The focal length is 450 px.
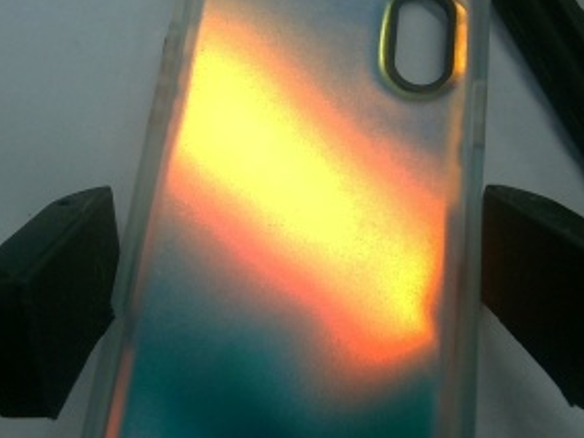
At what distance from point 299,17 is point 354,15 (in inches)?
0.49

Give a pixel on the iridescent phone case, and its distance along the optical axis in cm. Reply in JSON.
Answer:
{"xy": [313, 223], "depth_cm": 8.9}

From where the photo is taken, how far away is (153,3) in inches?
4.54

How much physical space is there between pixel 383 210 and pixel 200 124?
42 millimetres

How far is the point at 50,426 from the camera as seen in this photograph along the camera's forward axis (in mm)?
78

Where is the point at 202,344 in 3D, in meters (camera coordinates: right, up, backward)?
(-0.017, -0.023, -0.083)

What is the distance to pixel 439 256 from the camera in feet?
0.291

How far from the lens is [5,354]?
0.060 meters

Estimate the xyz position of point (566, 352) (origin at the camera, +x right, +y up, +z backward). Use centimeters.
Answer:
(4.2, -2.1, -7.1)

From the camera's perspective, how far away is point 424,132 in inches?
3.72

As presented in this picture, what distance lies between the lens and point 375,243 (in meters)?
0.089

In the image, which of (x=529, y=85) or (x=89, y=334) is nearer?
(x=89, y=334)

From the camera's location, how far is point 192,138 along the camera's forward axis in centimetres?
9.2

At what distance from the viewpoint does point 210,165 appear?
9.1cm

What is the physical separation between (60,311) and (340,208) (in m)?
0.053

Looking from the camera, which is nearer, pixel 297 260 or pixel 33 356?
pixel 33 356

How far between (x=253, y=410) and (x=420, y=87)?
0.073 m
